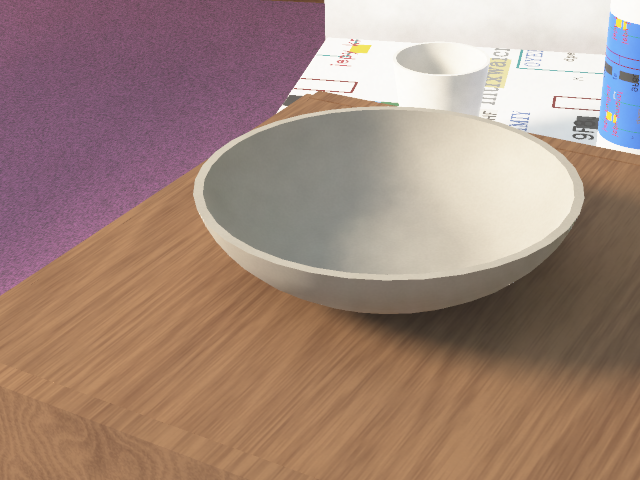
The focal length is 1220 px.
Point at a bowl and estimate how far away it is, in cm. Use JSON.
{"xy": [388, 206], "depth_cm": 42.2}
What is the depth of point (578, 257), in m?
0.40
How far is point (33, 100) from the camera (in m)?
3.38
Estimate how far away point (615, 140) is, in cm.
105.4
